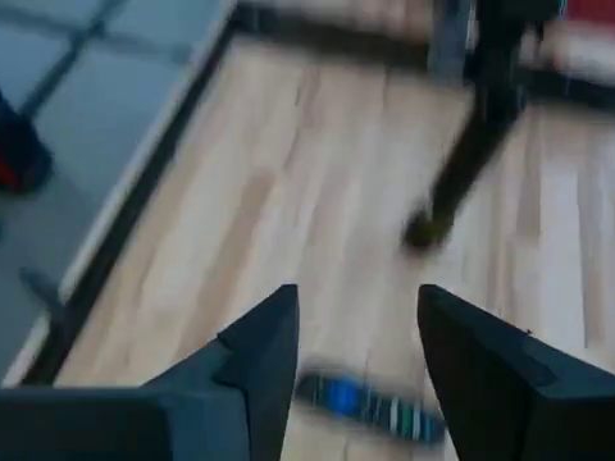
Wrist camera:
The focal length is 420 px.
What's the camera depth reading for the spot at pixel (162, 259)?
~46.7 centimetres

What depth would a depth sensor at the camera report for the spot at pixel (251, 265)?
~46.8 centimetres

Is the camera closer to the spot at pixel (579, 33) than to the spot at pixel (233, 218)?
nope

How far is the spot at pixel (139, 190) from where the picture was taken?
~50.3 centimetres

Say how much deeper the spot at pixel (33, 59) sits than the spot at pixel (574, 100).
~99.2 centimetres

